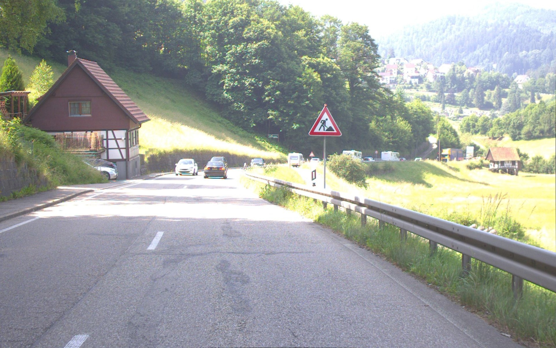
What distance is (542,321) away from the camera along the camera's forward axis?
26.8 feet

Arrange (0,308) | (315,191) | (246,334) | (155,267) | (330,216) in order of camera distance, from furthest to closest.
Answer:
(315,191)
(330,216)
(155,267)
(0,308)
(246,334)

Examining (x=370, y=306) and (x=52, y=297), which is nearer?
(x=370, y=306)

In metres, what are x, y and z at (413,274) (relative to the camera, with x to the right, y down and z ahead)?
(1.80, 1.35, 12.98)

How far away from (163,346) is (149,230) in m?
12.4

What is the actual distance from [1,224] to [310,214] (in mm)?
8128

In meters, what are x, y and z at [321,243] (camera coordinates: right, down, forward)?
(0.81, 1.28, 17.60)

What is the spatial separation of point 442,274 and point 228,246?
18.7ft

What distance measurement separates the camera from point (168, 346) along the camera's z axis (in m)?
7.92

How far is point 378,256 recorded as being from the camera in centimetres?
1527

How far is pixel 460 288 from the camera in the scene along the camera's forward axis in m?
10.8

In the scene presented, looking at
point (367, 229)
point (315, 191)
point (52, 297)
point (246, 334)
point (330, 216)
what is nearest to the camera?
point (246, 334)

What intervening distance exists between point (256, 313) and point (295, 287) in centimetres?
203

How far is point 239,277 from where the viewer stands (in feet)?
41.2

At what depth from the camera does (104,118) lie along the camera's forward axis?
229 ft

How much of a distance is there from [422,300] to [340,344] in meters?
2.56

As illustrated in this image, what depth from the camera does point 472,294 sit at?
393 inches

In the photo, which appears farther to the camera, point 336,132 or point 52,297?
point 336,132

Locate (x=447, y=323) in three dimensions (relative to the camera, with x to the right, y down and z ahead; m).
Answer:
(1.57, 1.39, 9.07)

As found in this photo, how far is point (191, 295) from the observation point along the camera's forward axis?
35.6ft

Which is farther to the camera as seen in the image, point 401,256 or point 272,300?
point 401,256

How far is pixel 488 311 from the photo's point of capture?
9.47 metres

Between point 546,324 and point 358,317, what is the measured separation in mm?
2015
